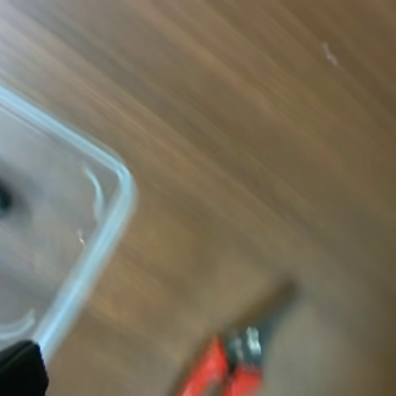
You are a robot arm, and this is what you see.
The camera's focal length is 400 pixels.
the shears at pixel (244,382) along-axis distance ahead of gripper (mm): 173
